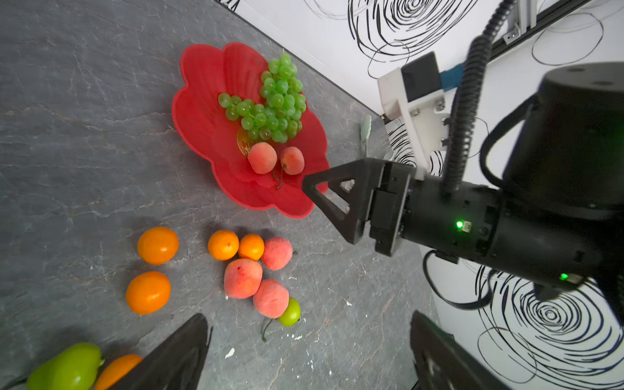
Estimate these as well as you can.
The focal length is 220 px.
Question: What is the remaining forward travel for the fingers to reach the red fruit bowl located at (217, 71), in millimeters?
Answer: About 280 mm

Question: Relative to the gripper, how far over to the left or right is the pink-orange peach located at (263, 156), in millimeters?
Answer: 65 mm left

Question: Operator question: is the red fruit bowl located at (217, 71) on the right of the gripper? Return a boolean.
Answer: False

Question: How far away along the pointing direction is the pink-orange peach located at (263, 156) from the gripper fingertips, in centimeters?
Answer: About 24 cm

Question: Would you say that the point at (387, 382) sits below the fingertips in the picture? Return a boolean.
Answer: True

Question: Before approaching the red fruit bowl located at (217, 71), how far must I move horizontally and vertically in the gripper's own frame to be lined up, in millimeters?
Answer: 126 mm left, 98 mm up

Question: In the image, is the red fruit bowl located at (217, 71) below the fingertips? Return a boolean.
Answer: False

